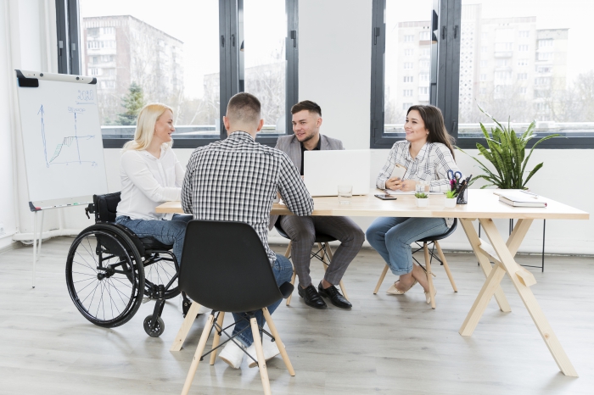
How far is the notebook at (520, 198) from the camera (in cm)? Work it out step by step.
Edge pixels: (499, 200), (545, 202)
Real size: about 23.4 cm
Size in pixels = sqrt((545 - 499)^2 + (202 - 200)^2) = 46 px
Focal length: about 500 px
Depth = focal length * real size / size in pixels = 500 * 23.4 / 46 = 254.3 cm
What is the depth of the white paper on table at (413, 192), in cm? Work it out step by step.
Edge pixels: (384, 192), (443, 194)
Real size: about 35.2 cm
Size in pixels = sqrt((443 - 384)^2 + (194 - 192)^2) = 59 px
Depth = focal length * real size / size in pixels = 500 * 35.2 / 59 = 298.3 cm
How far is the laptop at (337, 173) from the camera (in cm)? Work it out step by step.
Edge pixels: (304, 173), (370, 173)
Real size: about 36.2 cm
Size in pixels = 370 - 304 = 66 px
Depth = focal length * real size / size in pixels = 500 * 36.2 / 66 = 274.2 cm
